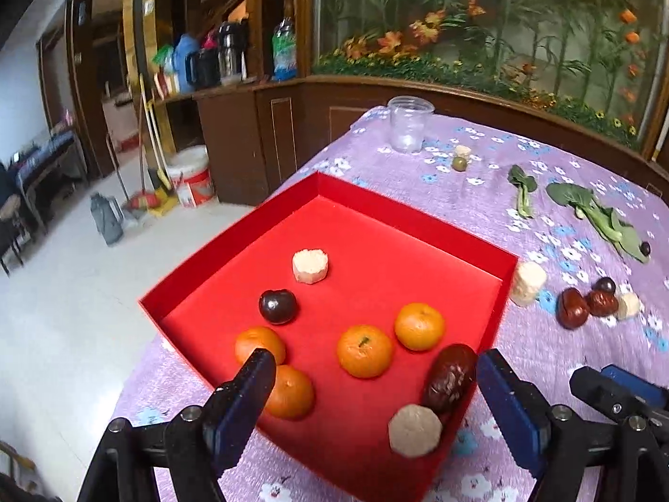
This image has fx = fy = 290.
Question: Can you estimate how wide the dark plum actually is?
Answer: roughly 1.2 in

